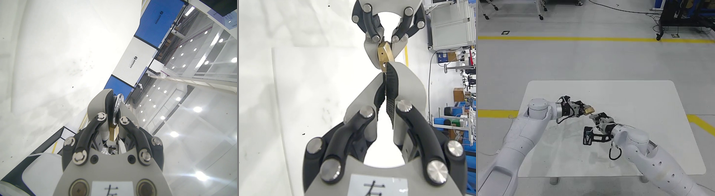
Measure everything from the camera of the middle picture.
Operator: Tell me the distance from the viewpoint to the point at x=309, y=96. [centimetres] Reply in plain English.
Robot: Relative to the camera, the point at x=309, y=96 sits at a depth of 25.0cm.
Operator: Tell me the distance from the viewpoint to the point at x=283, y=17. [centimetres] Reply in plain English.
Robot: Relative to the camera, the point at x=283, y=17 sits at a depth of 21.0cm.
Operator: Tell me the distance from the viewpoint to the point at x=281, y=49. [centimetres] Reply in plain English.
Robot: Relative to the camera, the point at x=281, y=49 sits at a depth of 21.4cm.
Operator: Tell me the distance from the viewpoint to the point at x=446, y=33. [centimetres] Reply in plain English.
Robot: Relative to the camera, the point at x=446, y=33 sits at a depth of 241.3cm.
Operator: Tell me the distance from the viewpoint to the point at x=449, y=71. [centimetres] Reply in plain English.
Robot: Relative to the camera, the point at x=449, y=71 sits at a depth of 413.6cm.
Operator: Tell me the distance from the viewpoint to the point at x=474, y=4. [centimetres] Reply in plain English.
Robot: Relative to the camera, the point at x=474, y=4 sits at a depth of 205.8cm.
